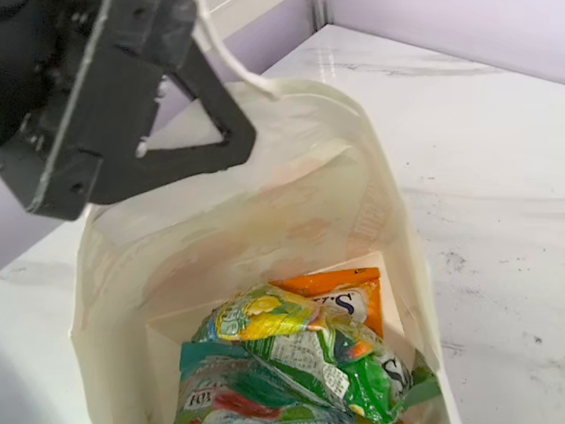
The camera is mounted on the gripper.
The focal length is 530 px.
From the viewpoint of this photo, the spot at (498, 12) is 71 cm away.
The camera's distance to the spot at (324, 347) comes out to 31 cm.
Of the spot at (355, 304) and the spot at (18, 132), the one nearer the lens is the spot at (18, 132).
